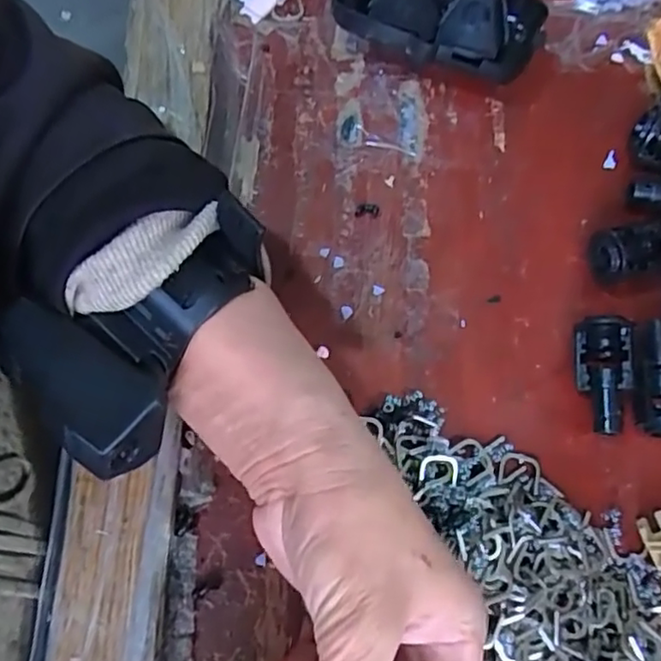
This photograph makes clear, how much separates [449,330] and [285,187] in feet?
0.36

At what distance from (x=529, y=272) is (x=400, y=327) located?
0.245 feet

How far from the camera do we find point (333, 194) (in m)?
0.32

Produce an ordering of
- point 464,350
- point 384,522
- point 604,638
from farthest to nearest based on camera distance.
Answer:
point 464,350, point 604,638, point 384,522

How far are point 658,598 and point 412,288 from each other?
17.4 centimetres

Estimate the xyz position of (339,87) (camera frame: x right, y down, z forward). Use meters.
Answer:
(0.005, -0.131, 0.340)

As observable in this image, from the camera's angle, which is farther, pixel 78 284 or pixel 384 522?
pixel 78 284

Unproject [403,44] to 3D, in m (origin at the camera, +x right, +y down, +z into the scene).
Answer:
(0.038, -0.150, 0.331)

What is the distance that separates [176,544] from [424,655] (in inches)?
4.66

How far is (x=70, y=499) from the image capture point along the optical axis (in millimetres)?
258

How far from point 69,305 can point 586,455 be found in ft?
0.76

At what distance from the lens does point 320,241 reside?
312mm

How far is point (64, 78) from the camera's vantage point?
9.14 inches

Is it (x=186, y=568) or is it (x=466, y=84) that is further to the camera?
(x=466, y=84)

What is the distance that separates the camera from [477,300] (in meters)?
0.31

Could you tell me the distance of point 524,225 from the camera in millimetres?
325

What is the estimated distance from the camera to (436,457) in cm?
27.9

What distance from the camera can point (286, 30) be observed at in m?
0.35

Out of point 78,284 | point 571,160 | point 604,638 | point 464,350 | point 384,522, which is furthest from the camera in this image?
point 571,160

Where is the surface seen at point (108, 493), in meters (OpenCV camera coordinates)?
(-0.092, 0.068, 0.259)

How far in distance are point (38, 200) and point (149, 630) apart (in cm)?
16.9

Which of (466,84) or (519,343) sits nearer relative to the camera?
(519,343)

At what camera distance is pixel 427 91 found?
1.126ft
